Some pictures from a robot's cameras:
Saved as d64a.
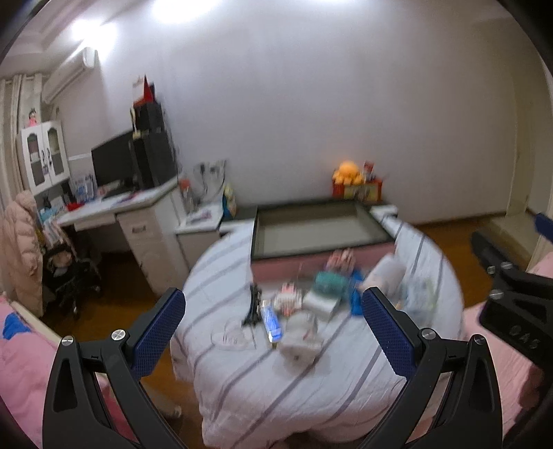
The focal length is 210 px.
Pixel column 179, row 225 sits 1351 mm from the camera.
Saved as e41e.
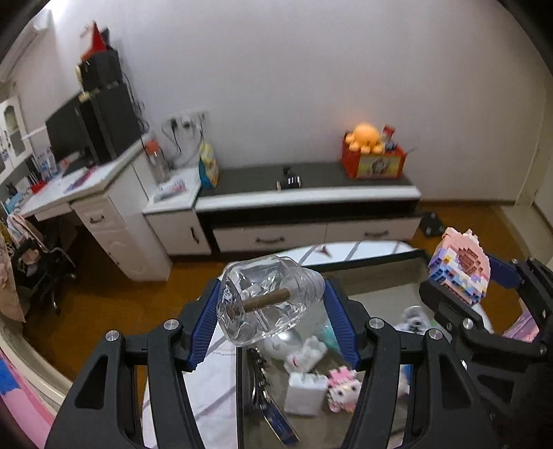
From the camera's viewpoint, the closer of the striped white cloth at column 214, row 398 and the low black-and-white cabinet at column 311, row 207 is the striped white cloth.
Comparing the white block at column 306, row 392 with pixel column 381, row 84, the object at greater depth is pixel column 381, row 84.
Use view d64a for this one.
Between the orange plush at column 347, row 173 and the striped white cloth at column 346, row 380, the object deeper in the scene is the orange plush.
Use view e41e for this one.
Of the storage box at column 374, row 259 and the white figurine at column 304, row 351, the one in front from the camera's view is the white figurine.
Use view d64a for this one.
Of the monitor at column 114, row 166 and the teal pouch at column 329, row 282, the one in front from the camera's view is the teal pouch.
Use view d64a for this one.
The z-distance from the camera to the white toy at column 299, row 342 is 217 mm.
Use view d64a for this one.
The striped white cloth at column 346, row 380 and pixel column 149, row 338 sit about 232 mm from each other.
